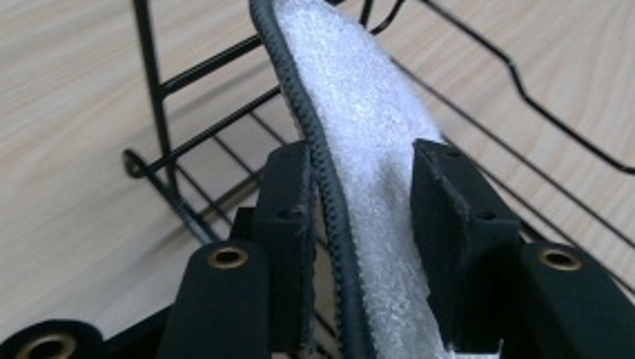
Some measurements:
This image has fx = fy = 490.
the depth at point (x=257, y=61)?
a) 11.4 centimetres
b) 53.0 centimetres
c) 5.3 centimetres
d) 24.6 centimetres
d
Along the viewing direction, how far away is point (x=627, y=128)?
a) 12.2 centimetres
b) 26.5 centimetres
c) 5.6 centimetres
b
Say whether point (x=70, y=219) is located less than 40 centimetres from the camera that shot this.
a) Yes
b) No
a
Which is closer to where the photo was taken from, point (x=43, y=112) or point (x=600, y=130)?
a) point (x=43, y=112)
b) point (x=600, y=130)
a
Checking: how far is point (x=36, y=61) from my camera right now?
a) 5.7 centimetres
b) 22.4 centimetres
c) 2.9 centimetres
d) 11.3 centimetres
b
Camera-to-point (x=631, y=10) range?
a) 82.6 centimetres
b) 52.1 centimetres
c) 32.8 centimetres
c
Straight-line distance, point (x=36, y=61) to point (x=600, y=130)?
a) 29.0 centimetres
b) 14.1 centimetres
a
